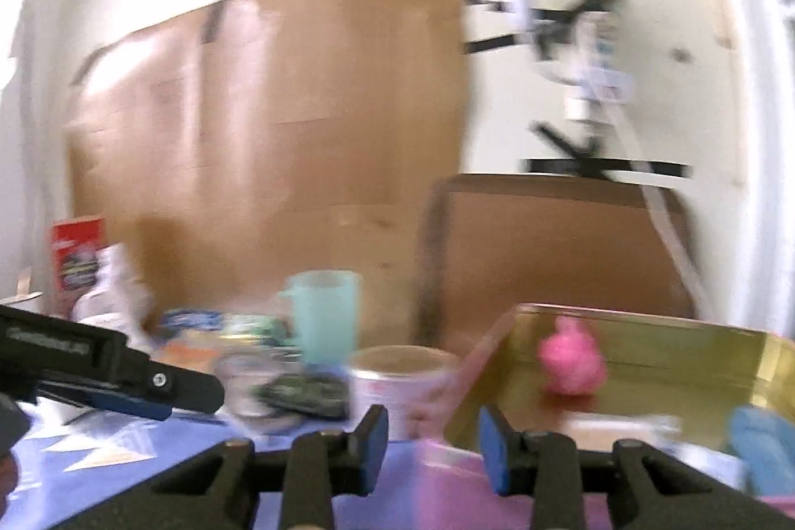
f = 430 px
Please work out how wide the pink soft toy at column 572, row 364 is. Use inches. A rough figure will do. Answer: around 2 inches
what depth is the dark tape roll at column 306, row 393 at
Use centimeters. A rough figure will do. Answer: around 34 centimeters
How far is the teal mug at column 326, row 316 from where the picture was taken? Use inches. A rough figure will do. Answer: around 19 inches
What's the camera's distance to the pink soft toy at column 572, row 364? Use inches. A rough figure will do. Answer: around 15 inches
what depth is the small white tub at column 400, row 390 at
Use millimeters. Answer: around 305 millimeters
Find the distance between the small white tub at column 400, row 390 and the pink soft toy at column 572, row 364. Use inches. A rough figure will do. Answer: around 6 inches
